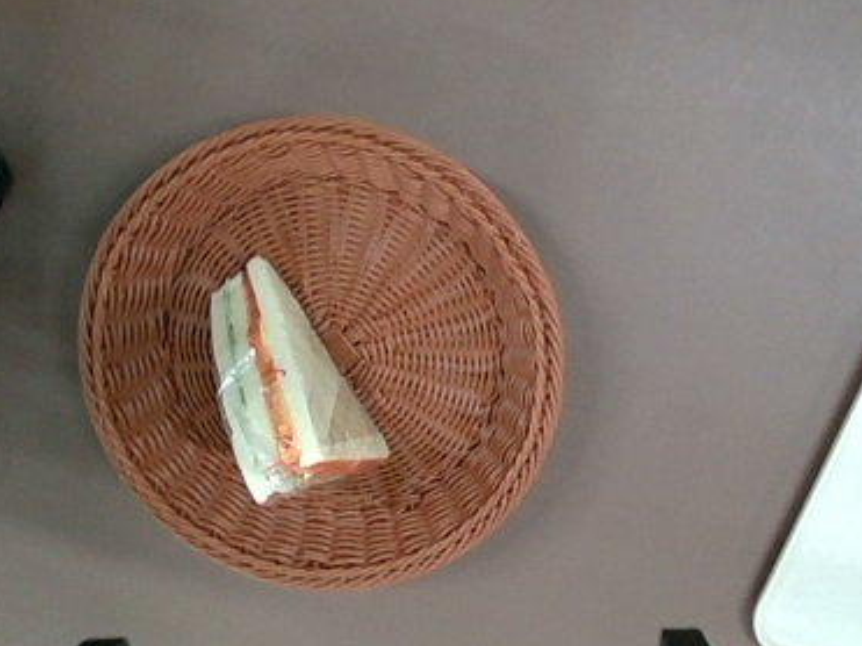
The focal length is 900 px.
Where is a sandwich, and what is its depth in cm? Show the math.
Pixel: (284, 384)
Opposite edges: (224, 418), (328, 352)
Span in the image = √((328 − 224)² + (418 − 352)²) = 123 px
True span ≈ 7.5 cm
Distance = focal length × true span / span in the image = 900 × 7.5 / 123 = 54.9 cm
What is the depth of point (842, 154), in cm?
56.3
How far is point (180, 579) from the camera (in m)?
0.641
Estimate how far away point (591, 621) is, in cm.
64.2
